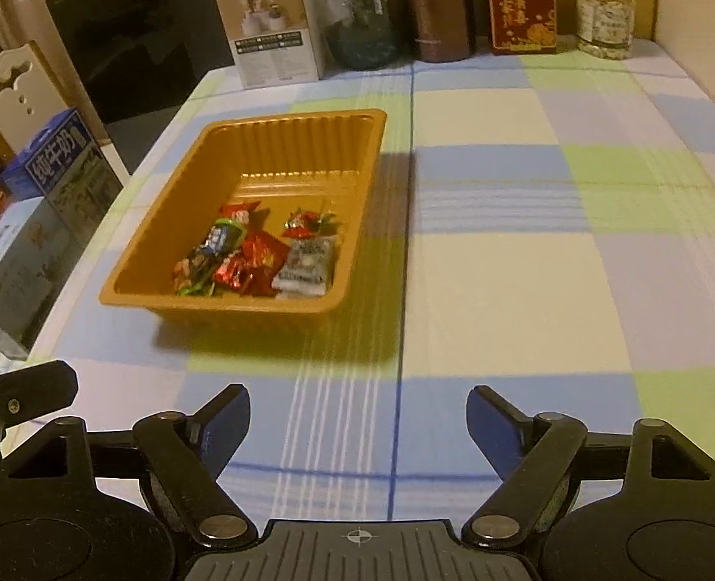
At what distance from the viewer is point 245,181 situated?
525 millimetres

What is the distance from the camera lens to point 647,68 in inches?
22.50

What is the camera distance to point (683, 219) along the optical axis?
372 mm

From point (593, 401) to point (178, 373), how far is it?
1.057ft

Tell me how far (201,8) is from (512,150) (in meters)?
0.797

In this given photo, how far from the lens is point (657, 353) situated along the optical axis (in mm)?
295

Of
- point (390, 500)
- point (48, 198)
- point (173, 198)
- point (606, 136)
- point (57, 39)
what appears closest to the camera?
point (390, 500)

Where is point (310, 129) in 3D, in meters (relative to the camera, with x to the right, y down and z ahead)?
(-0.052, -0.176, 0.484)

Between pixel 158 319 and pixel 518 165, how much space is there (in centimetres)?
39.8

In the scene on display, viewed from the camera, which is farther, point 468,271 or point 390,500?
point 468,271

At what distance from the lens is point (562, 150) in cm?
46.7

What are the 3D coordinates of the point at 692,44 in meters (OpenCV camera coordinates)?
(0.538, -0.392, 0.517)

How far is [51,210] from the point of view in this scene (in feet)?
2.641

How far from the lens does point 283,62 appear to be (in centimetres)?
65.5

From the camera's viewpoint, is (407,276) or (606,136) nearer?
(407,276)

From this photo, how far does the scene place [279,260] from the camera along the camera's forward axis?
373 millimetres

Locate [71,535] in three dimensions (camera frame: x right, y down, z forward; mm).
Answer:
(-39, 34, 48)

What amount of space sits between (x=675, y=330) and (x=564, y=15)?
0.624 metres

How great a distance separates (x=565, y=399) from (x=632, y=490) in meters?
0.257

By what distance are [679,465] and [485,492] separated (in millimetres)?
219

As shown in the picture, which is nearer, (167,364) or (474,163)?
(167,364)

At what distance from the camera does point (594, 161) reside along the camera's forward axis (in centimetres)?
44.7

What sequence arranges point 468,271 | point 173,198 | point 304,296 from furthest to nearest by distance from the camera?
point 173,198 → point 468,271 → point 304,296
